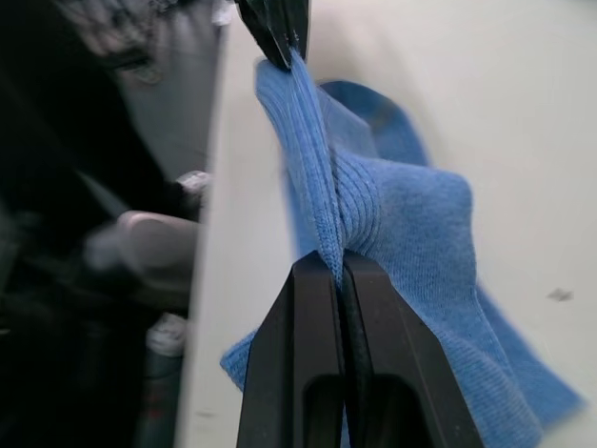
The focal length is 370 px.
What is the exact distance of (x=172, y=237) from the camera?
36.6cm

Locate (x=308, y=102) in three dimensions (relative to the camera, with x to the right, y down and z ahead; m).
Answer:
(0.003, -0.039, 0.119)

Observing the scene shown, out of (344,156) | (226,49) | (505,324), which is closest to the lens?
(344,156)

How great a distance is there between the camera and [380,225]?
0.380 feet

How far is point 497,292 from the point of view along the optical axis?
0.156 meters

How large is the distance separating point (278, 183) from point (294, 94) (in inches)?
3.65

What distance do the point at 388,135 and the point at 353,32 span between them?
13.0 cm

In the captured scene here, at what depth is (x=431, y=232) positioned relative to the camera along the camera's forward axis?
12.5 centimetres

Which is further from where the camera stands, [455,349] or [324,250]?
[455,349]

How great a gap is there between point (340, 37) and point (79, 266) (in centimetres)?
30.1

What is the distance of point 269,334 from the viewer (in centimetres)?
6.7

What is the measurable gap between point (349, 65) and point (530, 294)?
0.195 m

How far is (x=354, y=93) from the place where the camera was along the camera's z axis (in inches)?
8.87

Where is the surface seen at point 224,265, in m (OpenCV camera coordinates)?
(-0.039, 0.022, 0.194)

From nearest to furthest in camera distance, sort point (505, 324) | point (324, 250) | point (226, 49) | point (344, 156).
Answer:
1. point (324, 250)
2. point (344, 156)
3. point (505, 324)
4. point (226, 49)

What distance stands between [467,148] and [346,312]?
168 millimetres

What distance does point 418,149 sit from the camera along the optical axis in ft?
0.676

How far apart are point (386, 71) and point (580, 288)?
0.179 metres

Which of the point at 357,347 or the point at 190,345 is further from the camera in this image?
the point at 190,345

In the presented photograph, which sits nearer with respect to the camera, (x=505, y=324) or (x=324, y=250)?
(x=324, y=250)

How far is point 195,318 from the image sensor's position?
180 millimetres

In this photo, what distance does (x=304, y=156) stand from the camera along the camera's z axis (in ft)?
0.353

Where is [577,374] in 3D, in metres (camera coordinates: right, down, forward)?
(0.104, 0.056, 0.136)
